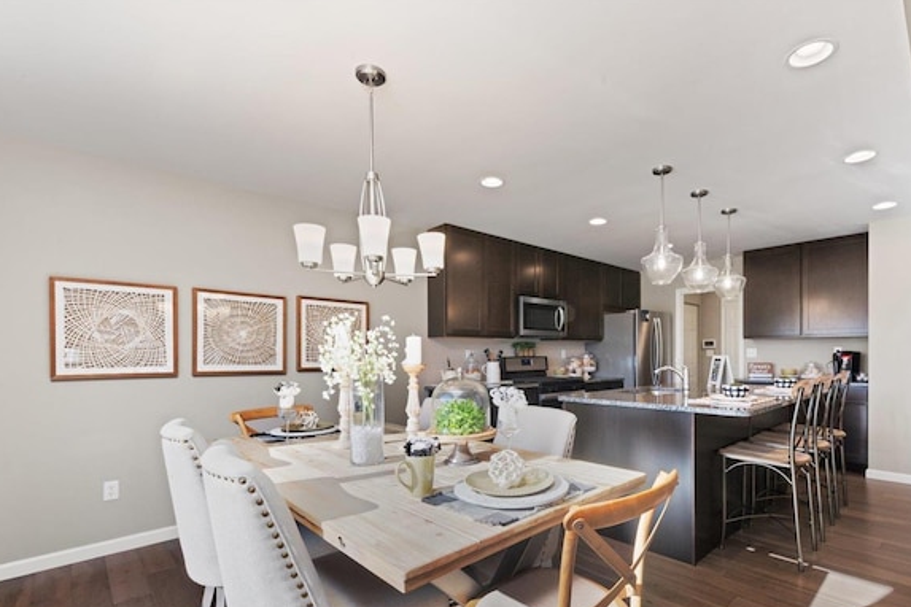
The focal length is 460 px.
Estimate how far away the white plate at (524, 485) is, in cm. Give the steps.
Edges: (465, 482), (555, 477)
Physical size ≈ 28.4 cm
Size in the image = √((555 − 465)² + (482 − 477)²) = 90 px
Distance = focal length × physical size ÷ size in the image = 460 × 28.4 ÷ 90 = 145.2 cm
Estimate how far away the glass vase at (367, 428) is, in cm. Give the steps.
Edges: (357, 382), (357, 465)
Physical size ≈ 33.1 cm
Size in the image = 465 − 382 = 83 px
Distance = focal length × physical size ÷ size in the image = 460 × 33.1 ÷ 83 = 183.4 cm
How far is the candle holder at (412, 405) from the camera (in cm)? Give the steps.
Edges: (413, 364), (415, 436)
Physical size ≈ 33.3 cm
Size in the image = √((415 − 413)² + (436 − 364)²) = 72 px
Distance = focal length × physical size ÷ size in the image = 460 × 33.3 ÷ 72 = 212.7 cm
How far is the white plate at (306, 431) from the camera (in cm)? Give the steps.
Edges: (264, 433), (338, 430)
Physical size ≈ 39.9 cm
Size in the image = √((338 − 264)² + (433 − 430)²) = 74 px
Distance = focal length × physical size ÷ size in the image = 460 × 39.9 ÷ 74 = 248.0 cm
